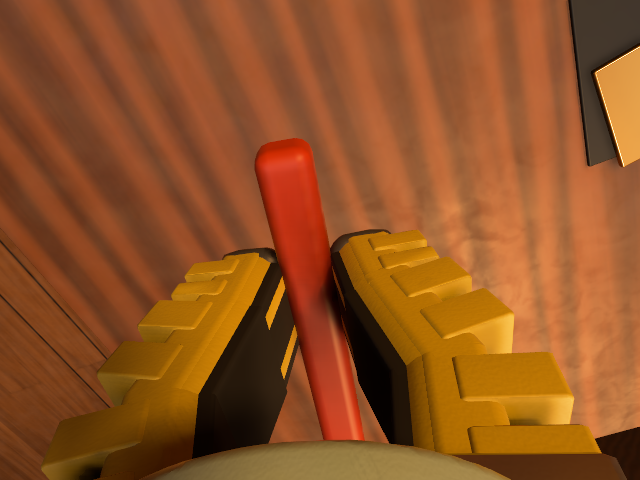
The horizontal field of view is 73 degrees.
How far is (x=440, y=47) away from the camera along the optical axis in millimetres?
317

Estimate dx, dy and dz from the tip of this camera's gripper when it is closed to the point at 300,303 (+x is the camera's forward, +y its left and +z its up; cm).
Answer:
(-0.1, 0.4, 0.2)

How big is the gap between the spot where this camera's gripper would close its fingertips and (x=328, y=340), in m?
0.012

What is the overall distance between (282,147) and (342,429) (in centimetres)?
9.5

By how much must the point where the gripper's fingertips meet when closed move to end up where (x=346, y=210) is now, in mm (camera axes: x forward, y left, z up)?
(262, -25, 45)

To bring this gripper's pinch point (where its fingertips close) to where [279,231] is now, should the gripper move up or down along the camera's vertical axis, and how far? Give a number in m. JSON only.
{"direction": "up", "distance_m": 0.021}

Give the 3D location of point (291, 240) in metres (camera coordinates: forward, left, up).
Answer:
(0.106, 0.007, 0.000)

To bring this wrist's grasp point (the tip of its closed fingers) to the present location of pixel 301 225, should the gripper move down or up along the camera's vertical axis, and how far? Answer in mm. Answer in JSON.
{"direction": "up", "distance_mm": 22}

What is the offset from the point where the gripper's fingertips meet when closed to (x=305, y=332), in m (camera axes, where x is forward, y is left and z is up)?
(0.004, 0.002, -0.007)

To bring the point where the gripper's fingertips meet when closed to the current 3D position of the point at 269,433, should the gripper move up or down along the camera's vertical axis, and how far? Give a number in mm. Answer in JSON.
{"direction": "down", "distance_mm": 26}

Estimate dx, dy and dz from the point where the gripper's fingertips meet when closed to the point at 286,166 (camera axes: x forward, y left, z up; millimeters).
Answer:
(-20, 6, 35)

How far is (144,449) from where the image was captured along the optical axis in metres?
0.067

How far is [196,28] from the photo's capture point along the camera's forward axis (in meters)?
0.307

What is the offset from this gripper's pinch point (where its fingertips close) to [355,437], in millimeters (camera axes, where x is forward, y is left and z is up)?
(28, -14, -48)

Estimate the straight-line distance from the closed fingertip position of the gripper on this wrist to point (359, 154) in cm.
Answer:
25.7

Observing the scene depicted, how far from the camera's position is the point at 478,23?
0.310m

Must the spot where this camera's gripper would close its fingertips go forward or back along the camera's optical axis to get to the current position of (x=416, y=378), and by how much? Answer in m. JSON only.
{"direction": "back", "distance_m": 0.046}

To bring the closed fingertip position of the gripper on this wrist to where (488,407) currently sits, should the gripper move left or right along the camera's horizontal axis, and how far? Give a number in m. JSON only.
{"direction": "right", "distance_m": 0.026}
